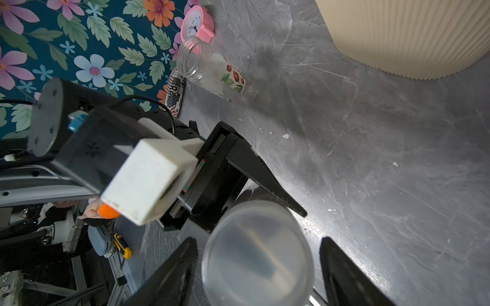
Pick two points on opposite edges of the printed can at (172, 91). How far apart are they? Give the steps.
Actual size ≈ 5.6 cm
Endpoints: (165, 90), (183, 94)
Size in the image = √((183 - 165)² + (94 - 90)²) = 18 px
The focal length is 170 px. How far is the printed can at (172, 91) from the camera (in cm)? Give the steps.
Distance = focal length · actual size / size in the image = 170 · 5.6 / 18 = 52.9 cm
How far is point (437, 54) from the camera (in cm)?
17.9
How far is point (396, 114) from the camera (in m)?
0.253
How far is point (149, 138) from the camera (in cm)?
7.9
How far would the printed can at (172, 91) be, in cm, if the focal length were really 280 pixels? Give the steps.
Distance = focal length · actual size / size in the image = 280 · 5.6 / 18 = 87.1 cm
